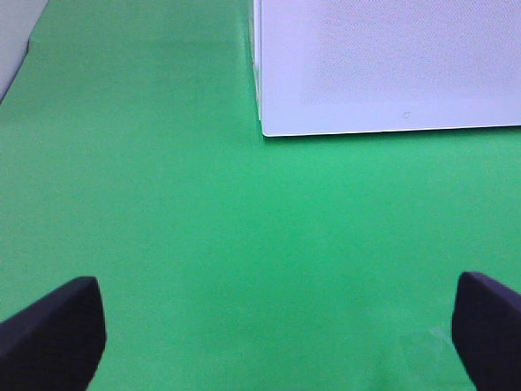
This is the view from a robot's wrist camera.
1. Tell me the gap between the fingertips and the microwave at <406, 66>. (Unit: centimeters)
42.8
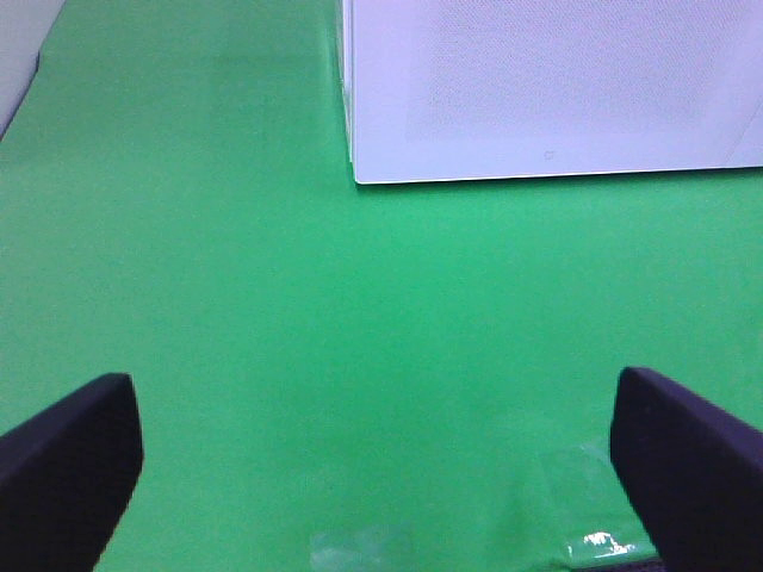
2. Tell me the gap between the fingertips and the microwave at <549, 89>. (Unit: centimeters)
44.6
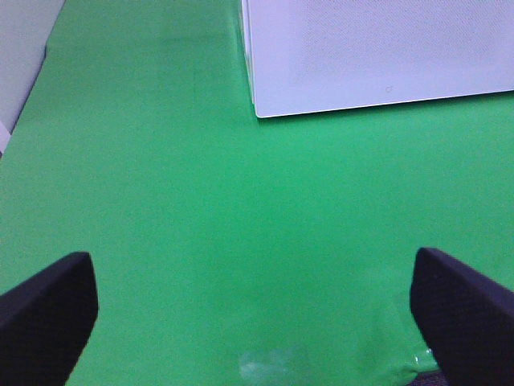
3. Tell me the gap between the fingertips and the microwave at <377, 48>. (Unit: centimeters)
44.6
